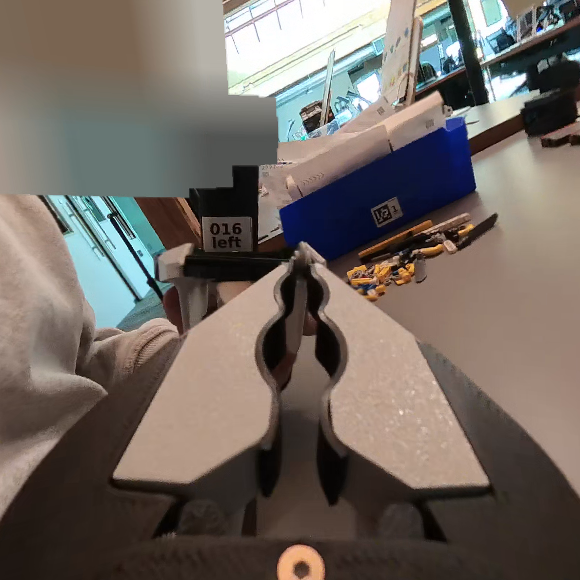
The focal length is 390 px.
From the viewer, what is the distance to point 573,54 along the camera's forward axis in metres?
3.102

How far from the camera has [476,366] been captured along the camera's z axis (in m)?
0.247

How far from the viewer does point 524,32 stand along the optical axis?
8.288ft

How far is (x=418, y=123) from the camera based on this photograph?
51.8 cm

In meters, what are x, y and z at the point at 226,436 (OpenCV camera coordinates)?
(-0.011, 0.027, 0.071)

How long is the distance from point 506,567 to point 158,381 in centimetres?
6.8

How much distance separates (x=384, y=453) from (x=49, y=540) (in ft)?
0.173

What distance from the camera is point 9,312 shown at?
22.2 cm

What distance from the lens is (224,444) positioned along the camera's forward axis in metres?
0.070

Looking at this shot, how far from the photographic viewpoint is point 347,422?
0.240ft

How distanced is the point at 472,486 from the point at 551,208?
0.426 meters

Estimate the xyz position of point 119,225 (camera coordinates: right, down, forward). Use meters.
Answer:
(-0.918, -0.351, 2.194)

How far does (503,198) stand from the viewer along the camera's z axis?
1.584 feet

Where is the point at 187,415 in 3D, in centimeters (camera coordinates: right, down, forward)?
(-1.9, 2.4, 7.6)

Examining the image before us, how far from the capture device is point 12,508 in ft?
0.201
